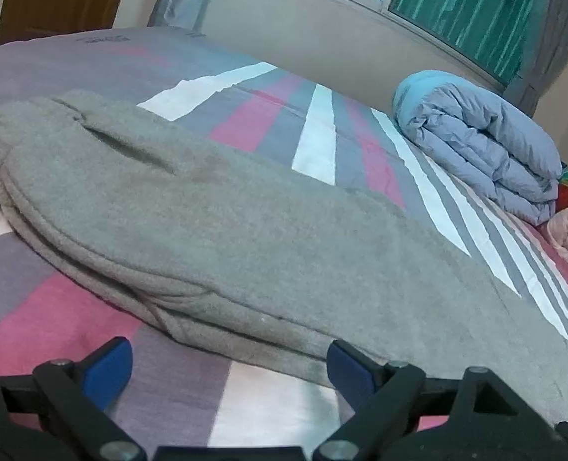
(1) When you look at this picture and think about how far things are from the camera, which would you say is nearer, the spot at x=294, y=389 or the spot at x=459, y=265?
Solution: The spot at x=294, y=389.
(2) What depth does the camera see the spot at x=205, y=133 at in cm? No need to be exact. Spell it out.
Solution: Thirty-eight centimetres.
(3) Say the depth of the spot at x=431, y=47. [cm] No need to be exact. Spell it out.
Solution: One hundred forty-nine centimetres.
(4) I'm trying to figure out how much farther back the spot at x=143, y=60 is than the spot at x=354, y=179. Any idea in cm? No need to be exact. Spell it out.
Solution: Eleven centimetres.
